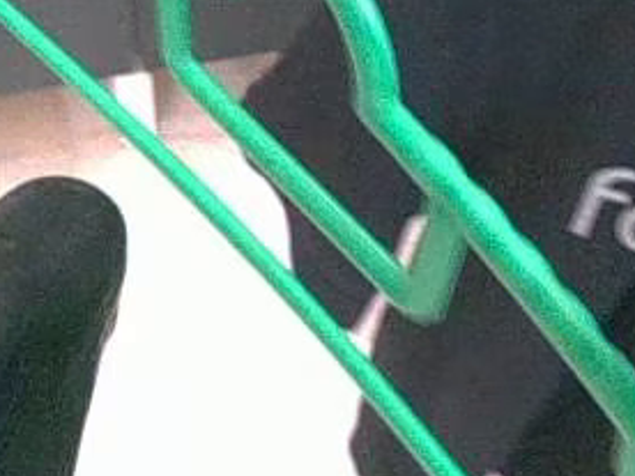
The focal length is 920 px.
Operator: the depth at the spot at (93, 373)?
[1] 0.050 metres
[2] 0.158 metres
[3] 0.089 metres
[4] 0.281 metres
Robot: 3
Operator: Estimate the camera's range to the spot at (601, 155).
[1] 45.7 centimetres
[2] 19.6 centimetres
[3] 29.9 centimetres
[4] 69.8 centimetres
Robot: 3
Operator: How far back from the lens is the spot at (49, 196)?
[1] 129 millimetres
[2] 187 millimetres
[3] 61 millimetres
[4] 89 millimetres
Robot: 4
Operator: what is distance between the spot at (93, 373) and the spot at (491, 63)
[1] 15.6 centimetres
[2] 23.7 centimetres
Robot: 2
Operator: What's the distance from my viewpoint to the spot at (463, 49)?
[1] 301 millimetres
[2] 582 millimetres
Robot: 1
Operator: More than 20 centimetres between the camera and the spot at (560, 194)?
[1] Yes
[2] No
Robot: 1
